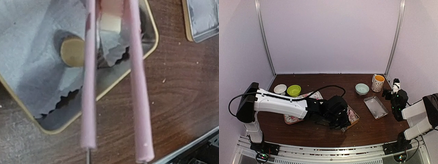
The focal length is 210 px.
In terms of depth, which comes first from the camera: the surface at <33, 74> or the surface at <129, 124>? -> The surface at <33, 74>.
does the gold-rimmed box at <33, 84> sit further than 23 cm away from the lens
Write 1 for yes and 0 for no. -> 0
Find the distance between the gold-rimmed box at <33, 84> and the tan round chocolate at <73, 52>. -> 3.8 cm.
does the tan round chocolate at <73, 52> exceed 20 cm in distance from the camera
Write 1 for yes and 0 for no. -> 0
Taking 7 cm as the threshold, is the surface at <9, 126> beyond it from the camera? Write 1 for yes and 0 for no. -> 1
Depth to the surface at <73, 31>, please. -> 15.8 cm.
